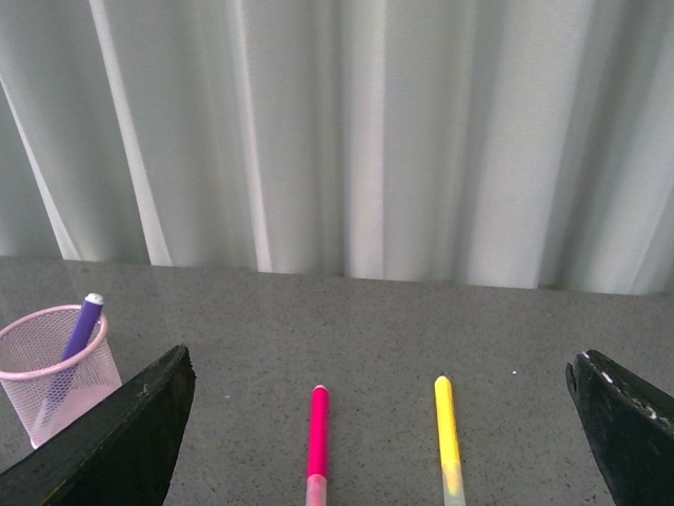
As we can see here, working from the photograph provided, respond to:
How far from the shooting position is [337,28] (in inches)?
20.60

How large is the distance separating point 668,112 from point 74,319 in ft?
2.107

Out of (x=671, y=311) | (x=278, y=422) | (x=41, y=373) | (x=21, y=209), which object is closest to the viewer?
(x=41, y=373)

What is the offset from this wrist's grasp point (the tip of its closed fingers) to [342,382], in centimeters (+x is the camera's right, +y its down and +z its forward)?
(-0.2, 10.6, 36.3)

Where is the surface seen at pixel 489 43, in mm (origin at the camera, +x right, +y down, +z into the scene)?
(165, -227, 502)

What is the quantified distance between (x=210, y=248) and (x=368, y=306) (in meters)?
0.270

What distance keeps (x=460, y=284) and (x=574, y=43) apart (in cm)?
31.0

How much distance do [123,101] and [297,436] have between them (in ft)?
1.453

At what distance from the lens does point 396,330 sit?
536mm

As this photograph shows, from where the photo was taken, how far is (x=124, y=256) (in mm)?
737

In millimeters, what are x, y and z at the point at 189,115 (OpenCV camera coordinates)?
(-192, -178, 600)

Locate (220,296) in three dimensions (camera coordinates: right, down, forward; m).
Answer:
(-0.156, 0.059, 0.614)

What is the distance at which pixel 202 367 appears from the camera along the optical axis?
0.491 metres

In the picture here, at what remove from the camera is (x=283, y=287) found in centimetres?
63.1

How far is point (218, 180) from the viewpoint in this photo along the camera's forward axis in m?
0.649

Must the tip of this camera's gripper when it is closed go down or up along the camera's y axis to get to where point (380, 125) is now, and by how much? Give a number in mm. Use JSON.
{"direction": "up", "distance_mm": 173}

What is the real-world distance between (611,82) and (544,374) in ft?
1.098

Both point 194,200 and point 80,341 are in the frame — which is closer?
point 80,341

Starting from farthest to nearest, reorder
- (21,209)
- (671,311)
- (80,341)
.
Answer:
(21,209), (671,311), (80,341)

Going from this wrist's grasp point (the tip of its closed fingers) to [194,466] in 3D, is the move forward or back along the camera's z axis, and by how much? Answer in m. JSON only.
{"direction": "forward", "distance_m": 0.283}

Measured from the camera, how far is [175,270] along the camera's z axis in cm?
68.3

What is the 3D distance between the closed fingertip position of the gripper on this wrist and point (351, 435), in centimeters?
33.4

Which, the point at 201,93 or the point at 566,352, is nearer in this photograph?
the point at 566,352

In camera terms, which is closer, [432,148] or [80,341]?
[80,341]

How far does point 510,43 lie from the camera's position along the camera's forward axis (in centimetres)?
49.1

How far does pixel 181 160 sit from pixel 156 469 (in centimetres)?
59.1

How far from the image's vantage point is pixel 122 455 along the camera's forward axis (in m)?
0.072
